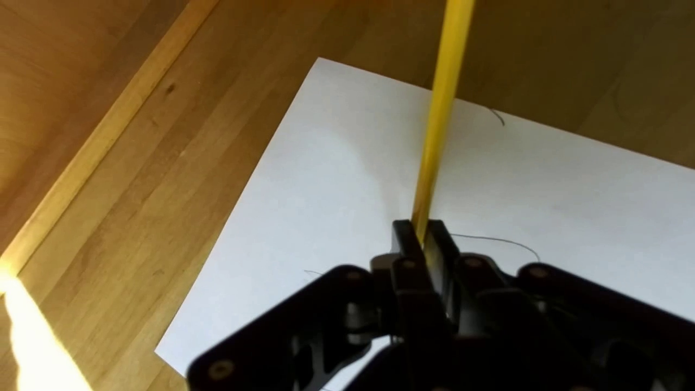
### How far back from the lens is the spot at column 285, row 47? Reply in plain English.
283 millimetres.

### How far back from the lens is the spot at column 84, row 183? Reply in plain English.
316 millimetres.

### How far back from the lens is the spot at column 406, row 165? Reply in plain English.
227 millimetres.

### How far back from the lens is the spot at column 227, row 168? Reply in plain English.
272 millimetres.

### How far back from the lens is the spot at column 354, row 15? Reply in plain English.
270 millimetres.

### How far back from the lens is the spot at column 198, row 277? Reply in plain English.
256 millimetres.

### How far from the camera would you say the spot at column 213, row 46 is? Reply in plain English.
Close to 309 millimetres.

